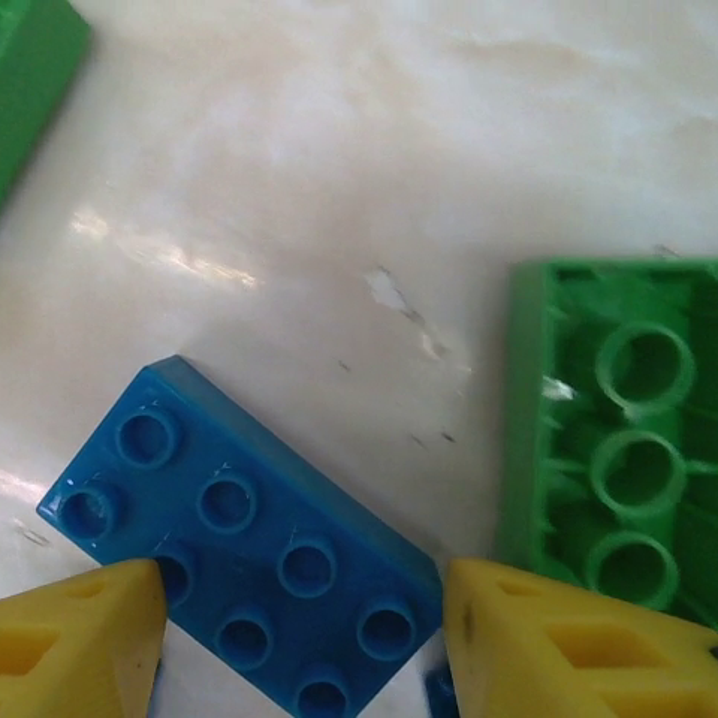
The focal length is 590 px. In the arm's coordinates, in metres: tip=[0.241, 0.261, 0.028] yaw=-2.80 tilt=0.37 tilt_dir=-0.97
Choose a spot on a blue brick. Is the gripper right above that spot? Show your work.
Blue brick: pixel (289, 579)
Where the gripper would land: (301, 587)
Offset right in the picture: about -0.002 m
Offset up in the picture: about 0.003 m
Picture right, in the arm's axes = (cos(yaw), sin(yaw)) = (cos(-2.80), sin(-2.80)) = (-0.942, -0.335)
Picture up, in the arm's axes = (-sin(yaw), cos(yaw)) = (0.335, -0.942)
Move = offset right * picture right + offset up * picture up = -0.002 * (-0.942, -0.335) + 0.003 * (0.335, -0.942) = (0.003, -0.002) m
Goal = tip + move = (0.241, 0.261) + (0.003, -0.002) = (0.244, 0.259) m
Distance to move = sqrt(0.003^2 + (-0.002)^2) = 0.004 m
Lined up (within 0.02 m)? 0.004 < 0.02, so yes
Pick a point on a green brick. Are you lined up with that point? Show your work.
Green brick: pixel (637, 358)
Where the gripper would land: (301, 587)
Offset right in the picture: about 0.053 m
Offset up in the picture: about 0.036 m
Picture right, in the arm's axes = (cos(yaw), sin(yaw)) = (cos(-2.80), sin(-2.80)) = (-0.942, -0.335)
Picture up, in the arm's axes = (-sin(yaw), cos(yaw)) = (0.335, -0.942)
Move = offset right * picture right + offset up * picture up = 0.053 * (-0.942, -0.335) + 0.036 * (0.335, -0.942) = (-0.038, -0.052) m
Goal = tip + move = (0.241, 0.261) + (-0.038, -0.052) = (0.203, 0.209) m
Distance to move = sqrt((-0.038)^2 + (-0.052)^2) = 0.064 m
Lined up (within 0.02 m)? 0.064 >= 0.02, so no
